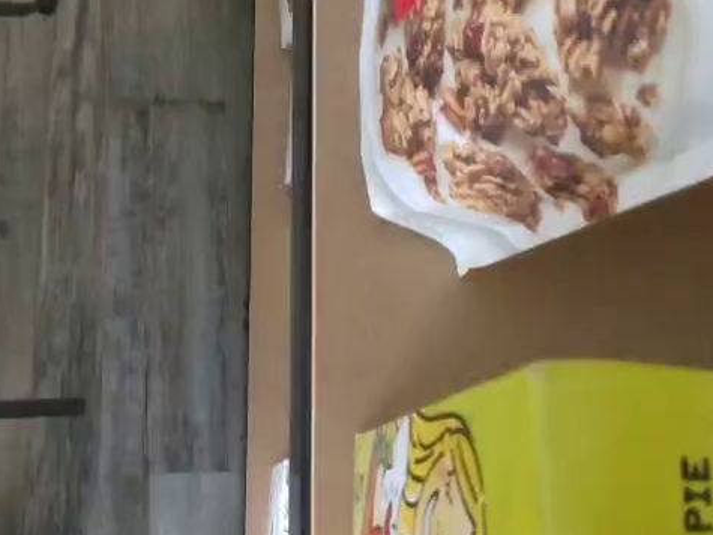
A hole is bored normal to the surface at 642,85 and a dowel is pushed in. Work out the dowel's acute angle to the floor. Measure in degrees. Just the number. 12
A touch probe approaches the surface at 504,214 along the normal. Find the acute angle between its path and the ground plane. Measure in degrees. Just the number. 4
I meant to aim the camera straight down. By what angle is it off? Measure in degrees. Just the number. 16
